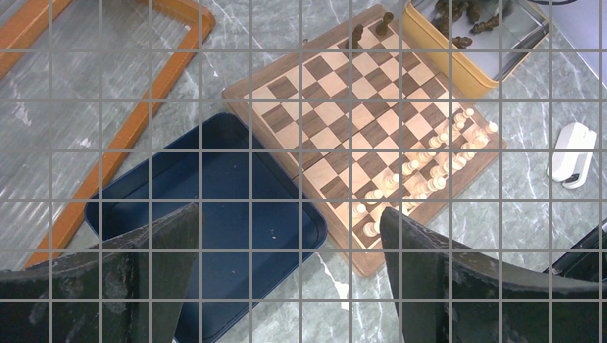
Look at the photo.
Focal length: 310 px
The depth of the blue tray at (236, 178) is 0.38 m.
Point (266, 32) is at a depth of 0.45 m.
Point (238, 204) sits 0.38 m from the camera.
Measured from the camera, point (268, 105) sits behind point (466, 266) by 0.32 m.
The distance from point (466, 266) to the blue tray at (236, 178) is 0.33 m.
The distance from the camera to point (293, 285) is 0.36 m.
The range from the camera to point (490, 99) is 0.49 m.
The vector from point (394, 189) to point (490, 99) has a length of 0.25 m.
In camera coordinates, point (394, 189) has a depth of 0.39 m.
